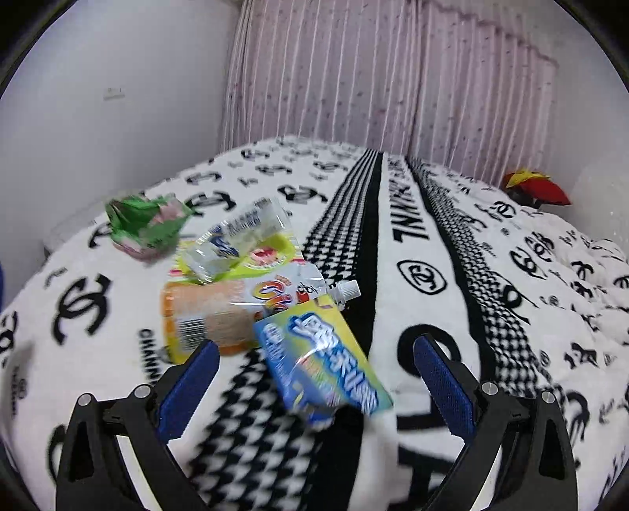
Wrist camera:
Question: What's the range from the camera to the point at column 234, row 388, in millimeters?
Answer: 156 millimeters

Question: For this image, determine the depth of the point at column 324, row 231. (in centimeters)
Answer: 36.2 centimeters

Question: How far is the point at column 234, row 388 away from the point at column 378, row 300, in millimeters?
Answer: 166 millimeters

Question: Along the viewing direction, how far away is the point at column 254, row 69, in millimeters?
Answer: 1574 millimeters

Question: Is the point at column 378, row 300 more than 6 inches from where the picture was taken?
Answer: yes

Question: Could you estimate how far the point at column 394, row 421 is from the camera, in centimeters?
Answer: 14.7 centimeters

